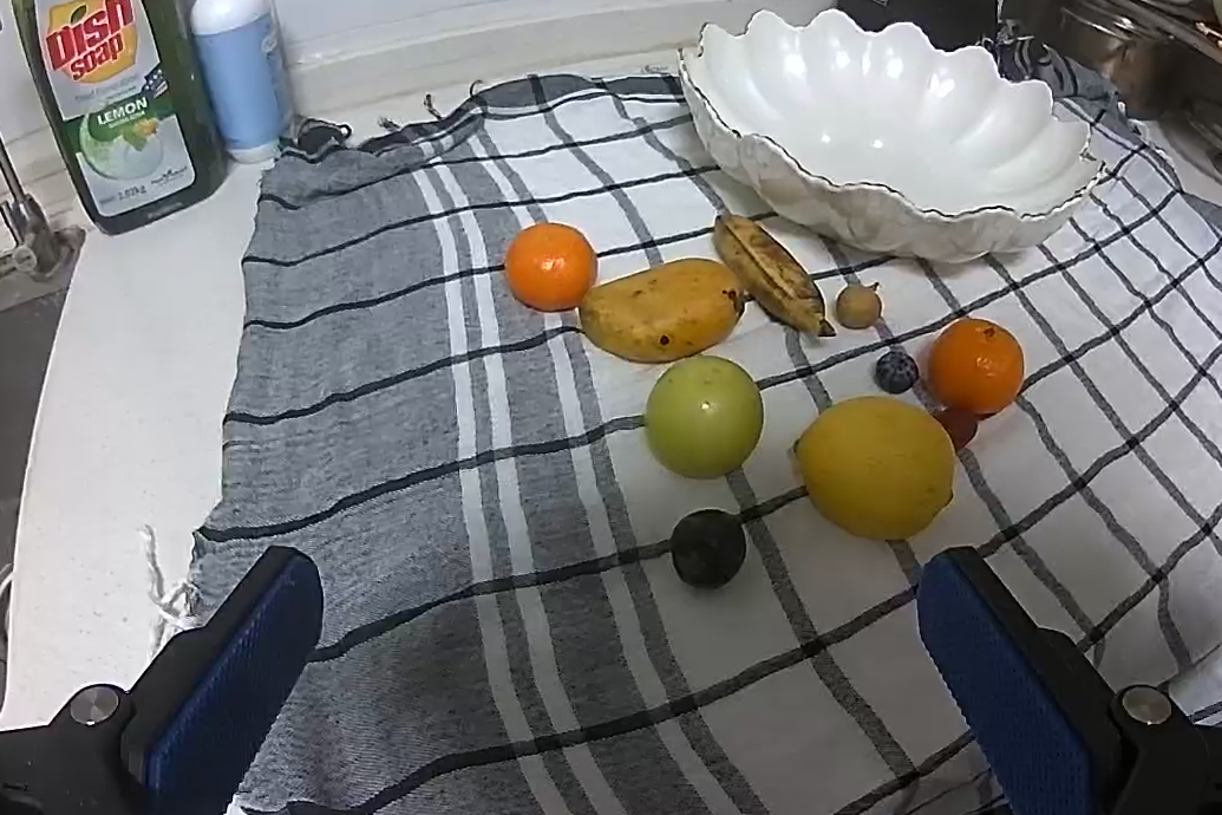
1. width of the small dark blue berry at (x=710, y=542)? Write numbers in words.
Three centimetres.
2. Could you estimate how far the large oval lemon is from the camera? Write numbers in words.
Twenty-five centimetres.
